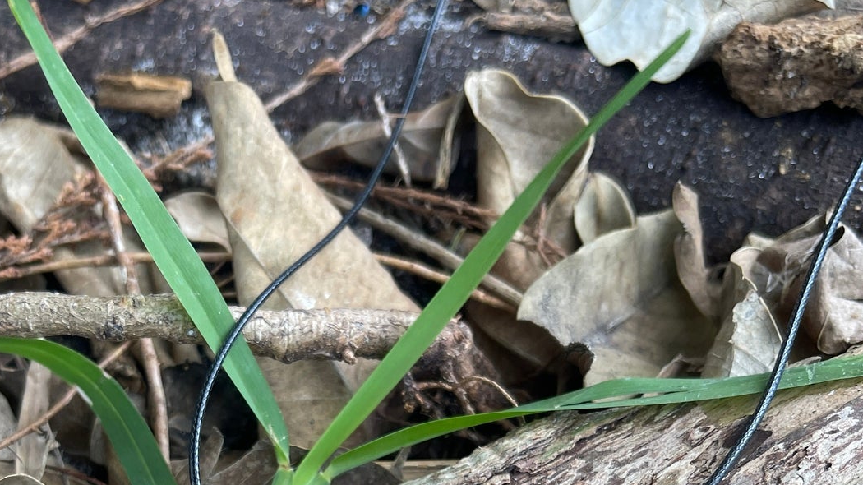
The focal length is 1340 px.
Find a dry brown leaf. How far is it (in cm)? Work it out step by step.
Pixel: (279, 241)
Endpoints: (232, 84), (343, 404)
Apparent span = √((343 − 232)² + (404 − 84)²) = 339 px
Real span ≈ 6.9 cm
Depth = focal length × real span / apparent span = 1340 × 6.9 / 339 = 27.3 cm
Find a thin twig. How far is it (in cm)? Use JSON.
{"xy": [306, 78], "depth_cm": 29.7}
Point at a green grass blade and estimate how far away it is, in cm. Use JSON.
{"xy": [144, 207], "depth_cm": 23.1}
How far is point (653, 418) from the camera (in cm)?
22.6
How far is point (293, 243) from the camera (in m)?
0.270
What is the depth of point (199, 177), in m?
0.297
